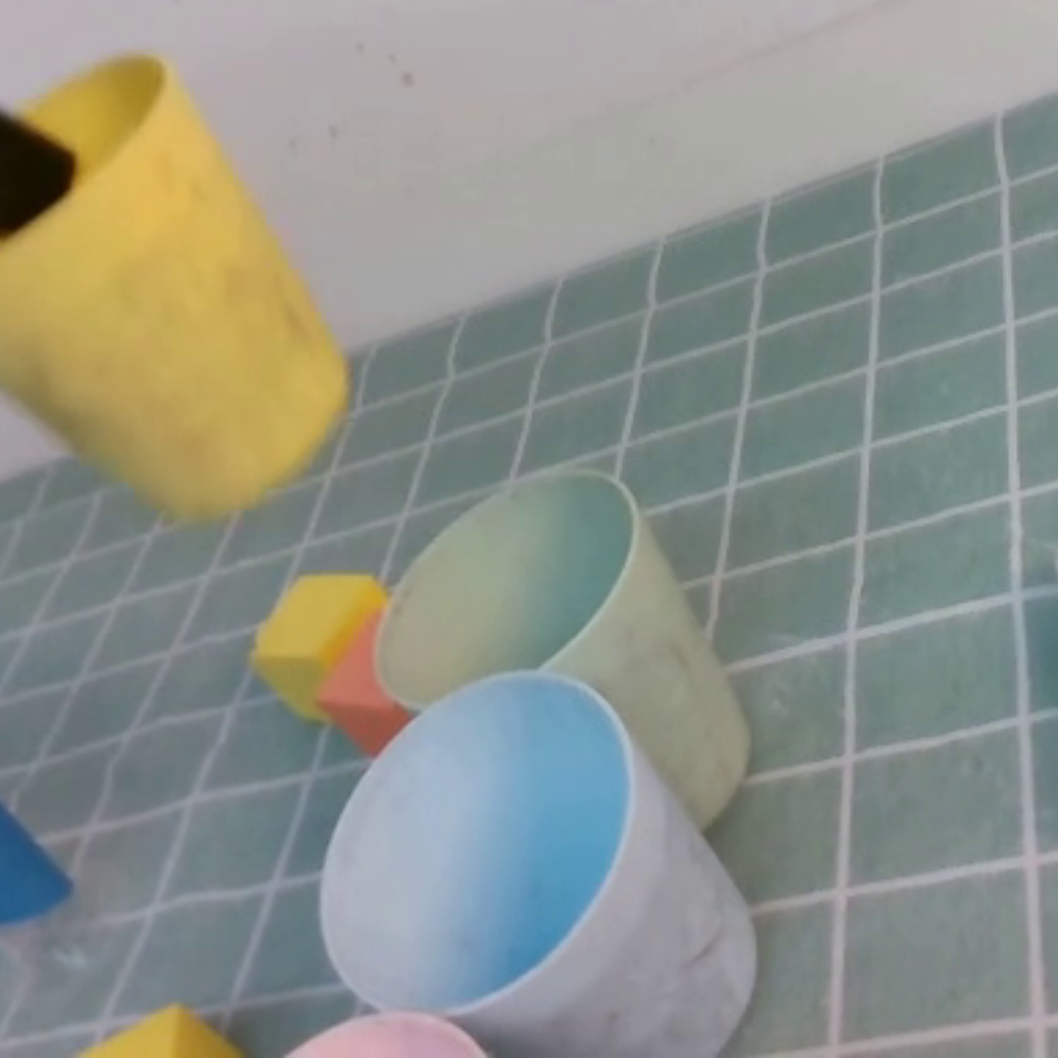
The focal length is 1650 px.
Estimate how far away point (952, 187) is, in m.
0.601
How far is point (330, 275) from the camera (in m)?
0.687
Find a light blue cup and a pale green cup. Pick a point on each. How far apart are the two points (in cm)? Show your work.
Light blue cup: pixel (524, 892), depth ≈ 39.9 cm
Pale green cup: pixel (549, 576), depth ≈ 45.9 cm
Gap across the image ≈ 7.0 cm
Depth gap = 45.9 - 39.9 = 6.0 cm
Distance = √(gap across the image² + depth gap²) = √(7.0² + 6.0²) = 9.2 cm
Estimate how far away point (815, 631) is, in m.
0.477
